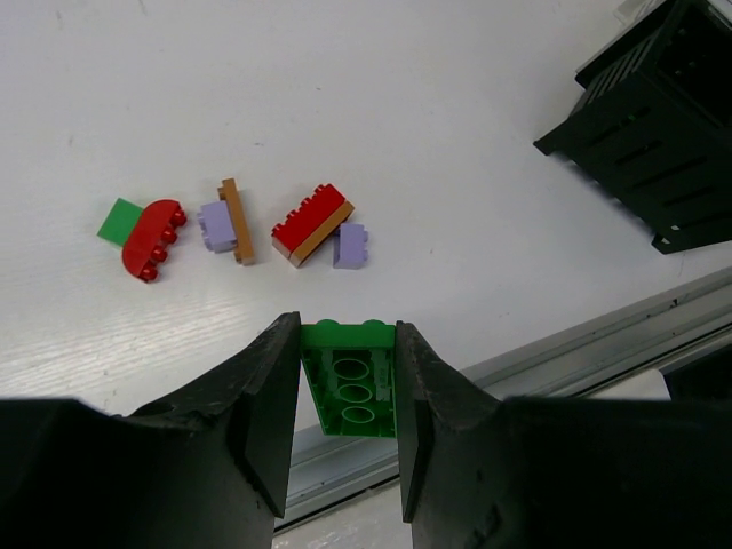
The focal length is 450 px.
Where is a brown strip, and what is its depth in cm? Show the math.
Position in the image: (227, 193)
Endpoints: (225, 180), (246, 264)
Size in the image = √((246 − 225)² + (264 − 180)²) = 87 px
True size ≈ 6.6 cm
Distance from the camera = focal length × true size ÷ size in the image = 450 × 6.6 ÷ 87 = 34.1 cm
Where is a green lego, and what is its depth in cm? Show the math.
Position in the image: (120, 222)
Endpoints: (109, 240), (131, 203)
Size in the image = √((131 − 109)² + (240 − 203)²) = 43 px
True size ≈ 3.1 cm
Distance from the camera = focal length × true size ÷ size in the image = 450 × 3.1 ÷ 43 = 32.4 cm
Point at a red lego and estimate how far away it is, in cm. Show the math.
Position in the image: (153, 231)
Endpoints: (132, 274), (172, 200)
Size in the image = √((172 − 132)² + (274 − 200)²) = 84 px
True size ≈ 6.0 cm
Distance from the camera = focal length × true size ÷ size in the image = 450 × 6.0 ÷ 84 = 32.1 cm
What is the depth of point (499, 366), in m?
0.414
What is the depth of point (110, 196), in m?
0.347
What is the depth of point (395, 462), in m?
0.381
